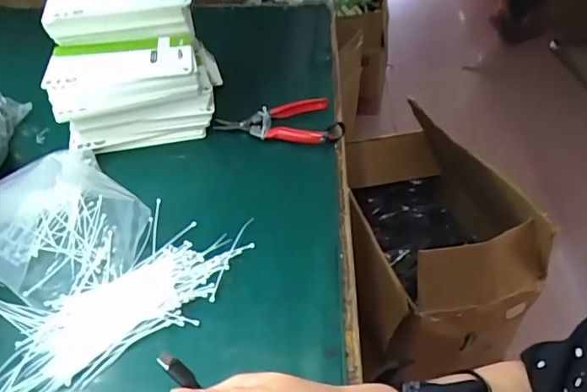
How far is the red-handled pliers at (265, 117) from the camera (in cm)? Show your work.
Edges: (214, 120), (328, 105)
Actual size parallel to the image plane ~ 15.8 cm
Size in pixels = sqrt((328 - 214)**2 + (120 - 105)**2) = 115 px
Focal length ~ 490 px
Depth = focal length * actual size / size in pixels = 490 * 15.8 / 115 = 67.3 cm
